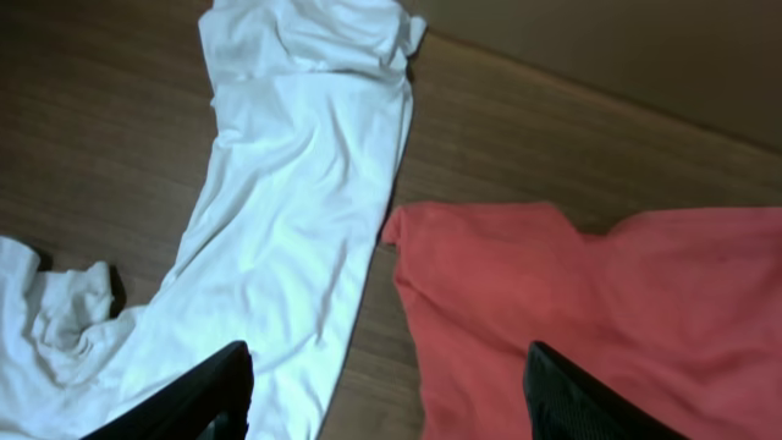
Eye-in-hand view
<question>Which direction and how far sideways to align the fingertips with the red cloth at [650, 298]? Use centimeters. Just the number. Positive means left.</question>
<answer>-17.9</answer>
<question>How far past the fingertips, in the pointing direction, is the red cloth? Use centimeters. Just the number.</question>
<answer>14.9</answer>
